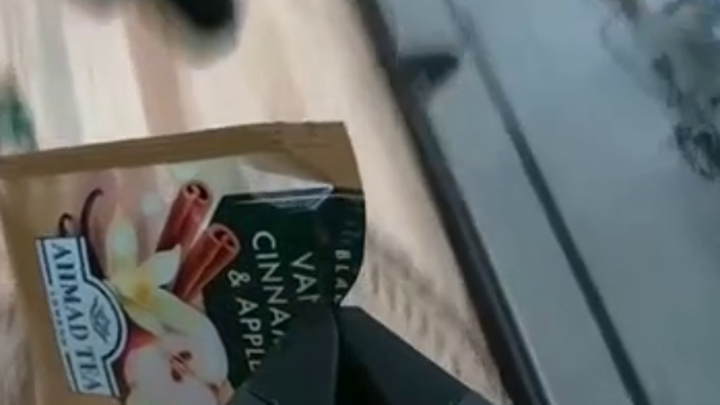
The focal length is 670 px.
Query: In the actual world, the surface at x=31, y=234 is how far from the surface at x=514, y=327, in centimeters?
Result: 43.0 cm
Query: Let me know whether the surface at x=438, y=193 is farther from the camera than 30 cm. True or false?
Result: true
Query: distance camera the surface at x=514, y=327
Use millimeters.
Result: 507 mm
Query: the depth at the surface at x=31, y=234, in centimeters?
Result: 12.3 cm
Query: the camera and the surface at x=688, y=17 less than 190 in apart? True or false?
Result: true
